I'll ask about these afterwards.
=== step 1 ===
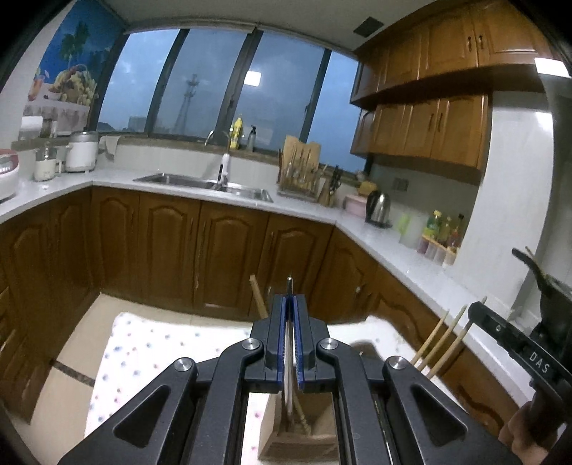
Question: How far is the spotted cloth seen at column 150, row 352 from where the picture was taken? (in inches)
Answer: 10.3 inches

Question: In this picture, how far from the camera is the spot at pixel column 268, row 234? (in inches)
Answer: 44.0 inches

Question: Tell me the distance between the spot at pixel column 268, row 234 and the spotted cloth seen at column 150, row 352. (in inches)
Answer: 35.0 inches

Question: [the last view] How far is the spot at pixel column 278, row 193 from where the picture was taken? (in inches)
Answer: 59.6 inches

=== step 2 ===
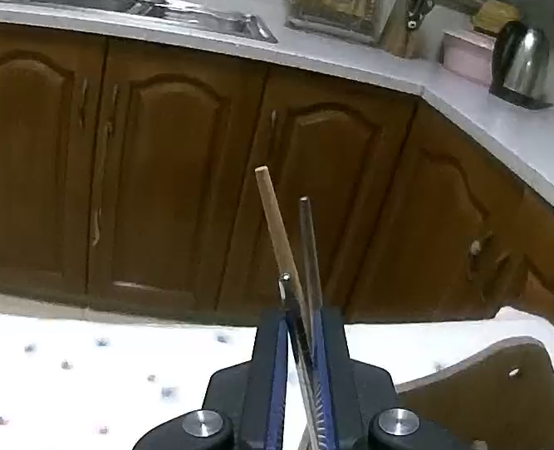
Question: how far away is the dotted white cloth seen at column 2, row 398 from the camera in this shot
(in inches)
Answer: 11.5 inches

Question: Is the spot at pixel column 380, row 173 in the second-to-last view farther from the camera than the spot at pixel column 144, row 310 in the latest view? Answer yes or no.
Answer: yes

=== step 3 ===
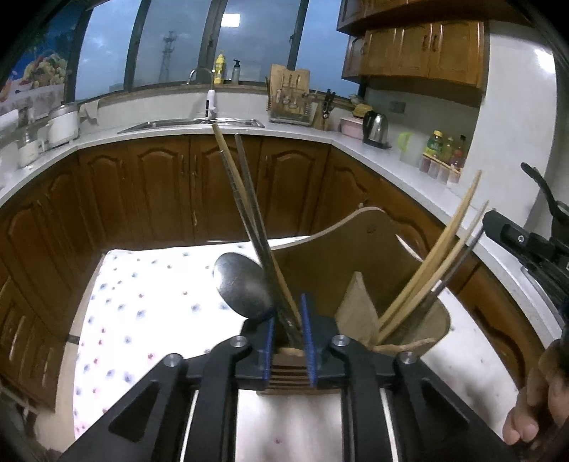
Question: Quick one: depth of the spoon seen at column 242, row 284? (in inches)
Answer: 3.7 inches

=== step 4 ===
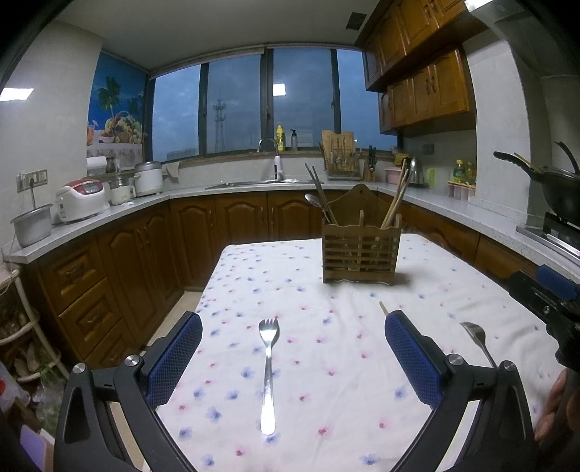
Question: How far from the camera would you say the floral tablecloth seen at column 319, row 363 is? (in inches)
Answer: 9.6 inches

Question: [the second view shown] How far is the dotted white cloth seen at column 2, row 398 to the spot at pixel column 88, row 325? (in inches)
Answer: 3.8 inches

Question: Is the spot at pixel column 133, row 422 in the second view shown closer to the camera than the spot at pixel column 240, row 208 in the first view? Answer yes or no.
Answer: yes

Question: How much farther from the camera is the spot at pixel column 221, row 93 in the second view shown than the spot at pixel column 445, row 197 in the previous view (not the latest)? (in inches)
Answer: 19.0 inches

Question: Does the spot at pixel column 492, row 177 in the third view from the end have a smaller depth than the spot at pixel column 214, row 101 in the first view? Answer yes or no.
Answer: yes

